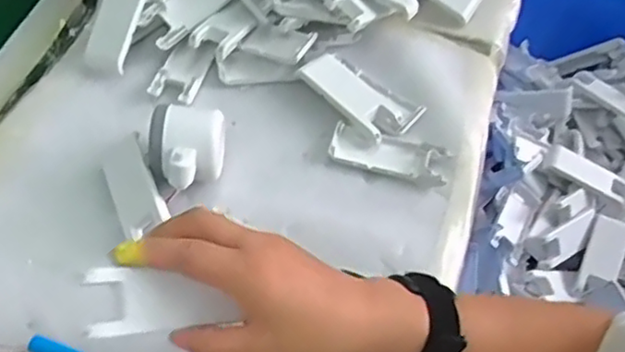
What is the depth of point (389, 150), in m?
0.550
